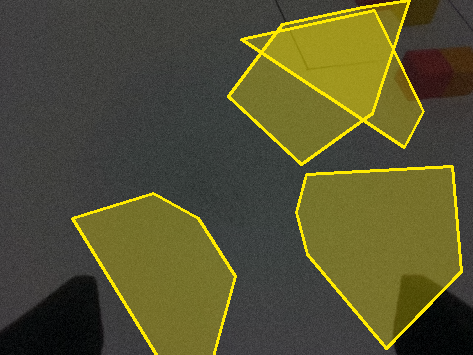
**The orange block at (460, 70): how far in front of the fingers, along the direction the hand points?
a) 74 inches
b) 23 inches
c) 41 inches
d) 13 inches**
d

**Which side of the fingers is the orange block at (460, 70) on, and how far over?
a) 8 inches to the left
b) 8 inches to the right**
b

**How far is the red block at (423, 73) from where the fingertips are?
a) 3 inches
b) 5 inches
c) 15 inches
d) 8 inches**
c

